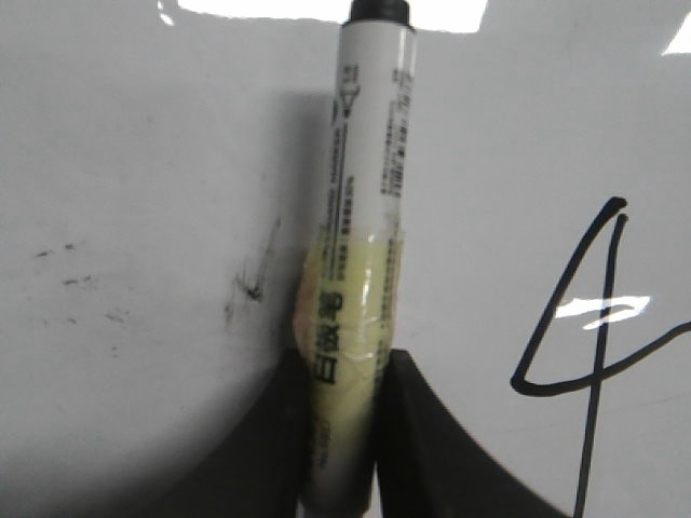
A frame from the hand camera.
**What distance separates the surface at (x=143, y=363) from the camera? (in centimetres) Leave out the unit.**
12.8

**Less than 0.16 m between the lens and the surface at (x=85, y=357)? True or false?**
True

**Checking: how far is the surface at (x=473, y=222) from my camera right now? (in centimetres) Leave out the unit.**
15.2

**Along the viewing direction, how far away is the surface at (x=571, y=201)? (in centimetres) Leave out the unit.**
16.2

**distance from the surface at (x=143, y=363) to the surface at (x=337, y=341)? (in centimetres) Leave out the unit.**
5.2

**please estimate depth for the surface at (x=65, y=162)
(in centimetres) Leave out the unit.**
12.3

